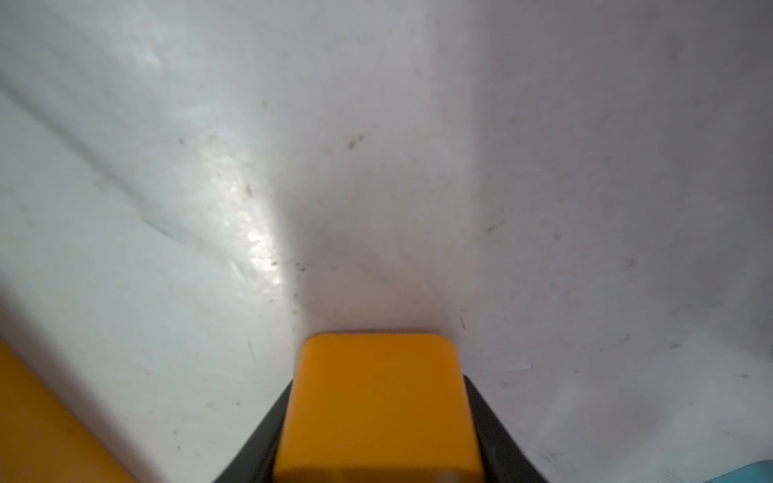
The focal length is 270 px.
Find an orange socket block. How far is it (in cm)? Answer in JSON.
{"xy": [379, 416], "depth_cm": 6.6}
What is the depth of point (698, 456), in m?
0.17
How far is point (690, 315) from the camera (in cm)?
9.3
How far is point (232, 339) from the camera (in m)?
0.08
